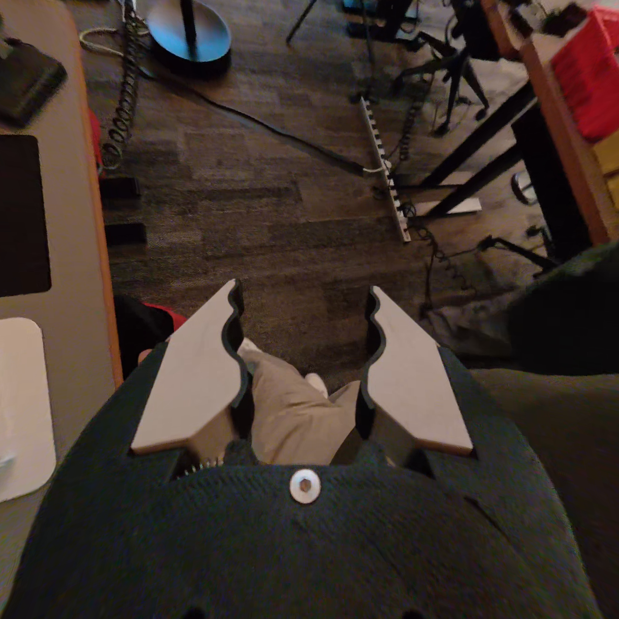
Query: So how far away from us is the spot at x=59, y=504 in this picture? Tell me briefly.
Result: Roughly 5.1 centimetres.
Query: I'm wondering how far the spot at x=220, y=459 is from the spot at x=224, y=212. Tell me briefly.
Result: About 129.8 centimetres apart.
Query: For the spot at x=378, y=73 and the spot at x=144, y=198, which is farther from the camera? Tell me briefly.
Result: I'd go with the spot at x=378, y=73.
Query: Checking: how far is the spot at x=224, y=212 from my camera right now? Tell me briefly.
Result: It's 121.0 centimetres away.
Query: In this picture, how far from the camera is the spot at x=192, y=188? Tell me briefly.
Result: Maybe 119.2 centimetres.
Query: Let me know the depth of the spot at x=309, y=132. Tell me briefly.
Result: 142.0 centimetres, roughly.
